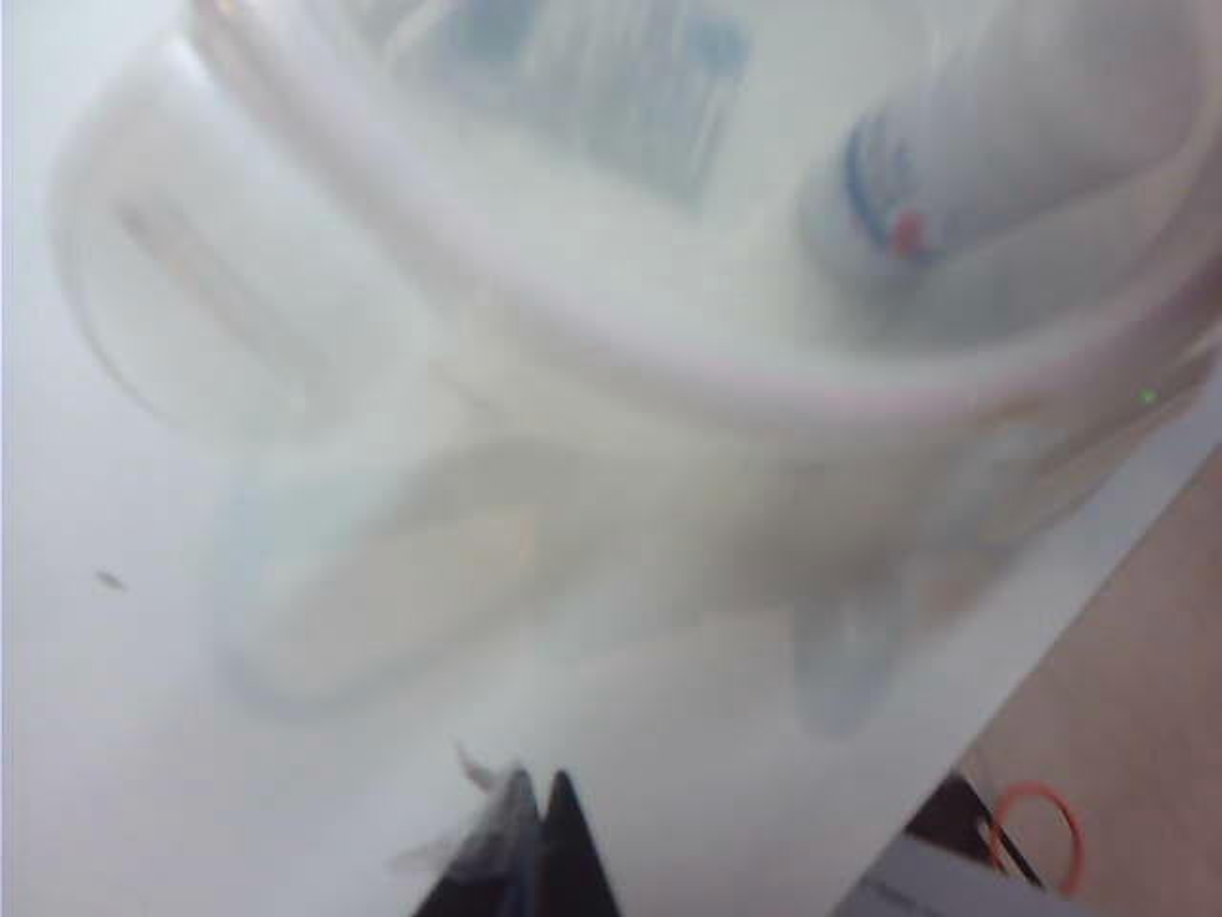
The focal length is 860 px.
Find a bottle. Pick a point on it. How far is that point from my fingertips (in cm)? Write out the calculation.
Where the fingertips would meet: pixel (542, 808), depth ≈ 9.5 cm
Bottle: pixel (1075, 94), depth ≈ 11.8 cm
Forward = object depth - fingertip depth = 11.8 - 9.5 = 2.3 cm
Right of the fingertips ≈ 7.0 cm
Down from the fingertips ≈ -8.8 cm
Straight-line distance = sqrt(forward^2 + right^2 + down^2) = sqrt(2.3^2 + 7.0^2 + (-8.8)^2) = 11.5 cm
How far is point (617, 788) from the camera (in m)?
0.17
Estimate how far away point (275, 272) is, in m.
0.15
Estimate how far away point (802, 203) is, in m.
0.18
